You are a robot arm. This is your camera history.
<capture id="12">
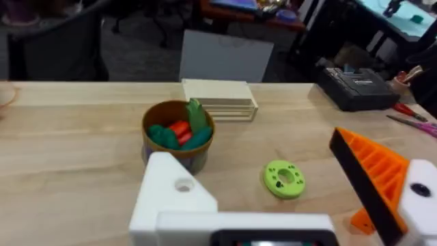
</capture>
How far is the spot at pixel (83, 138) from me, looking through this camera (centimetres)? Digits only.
52.3

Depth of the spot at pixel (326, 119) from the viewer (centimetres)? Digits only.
75.1

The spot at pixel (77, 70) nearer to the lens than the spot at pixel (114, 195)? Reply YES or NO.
NO

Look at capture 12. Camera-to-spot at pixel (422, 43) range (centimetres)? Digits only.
147.5

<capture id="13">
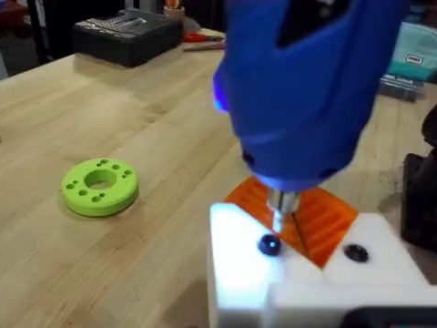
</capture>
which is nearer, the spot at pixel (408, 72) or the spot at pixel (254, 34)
spot at pixel (254, 34)

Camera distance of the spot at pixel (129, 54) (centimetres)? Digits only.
69.1

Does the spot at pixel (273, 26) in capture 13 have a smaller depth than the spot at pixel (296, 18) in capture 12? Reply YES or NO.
YES

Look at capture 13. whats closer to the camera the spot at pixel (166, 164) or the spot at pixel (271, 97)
spot at pixel (271, 97)

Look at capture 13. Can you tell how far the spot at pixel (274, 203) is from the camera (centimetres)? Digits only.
13.7

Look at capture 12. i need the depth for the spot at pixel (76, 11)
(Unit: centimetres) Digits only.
272.3

